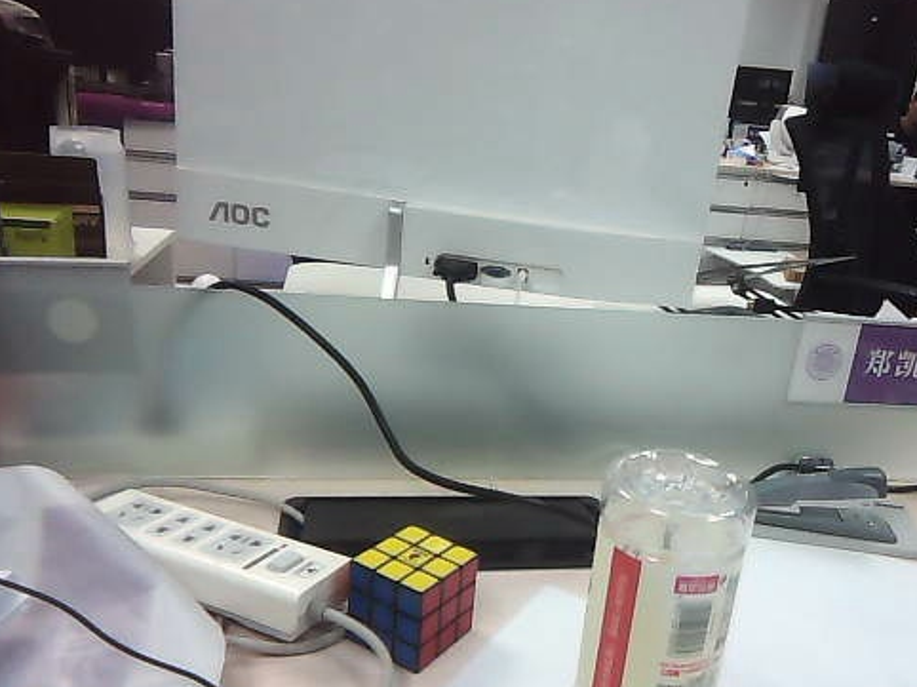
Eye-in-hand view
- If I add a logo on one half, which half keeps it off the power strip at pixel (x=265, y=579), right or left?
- right
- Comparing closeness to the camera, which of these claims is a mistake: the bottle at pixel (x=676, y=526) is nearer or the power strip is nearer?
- the power strip is nearer
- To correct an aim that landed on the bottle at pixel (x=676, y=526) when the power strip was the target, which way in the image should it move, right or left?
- left
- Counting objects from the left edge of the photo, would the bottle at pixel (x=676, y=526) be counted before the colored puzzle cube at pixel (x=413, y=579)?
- no
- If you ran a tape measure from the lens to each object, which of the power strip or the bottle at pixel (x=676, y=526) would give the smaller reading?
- the bottle
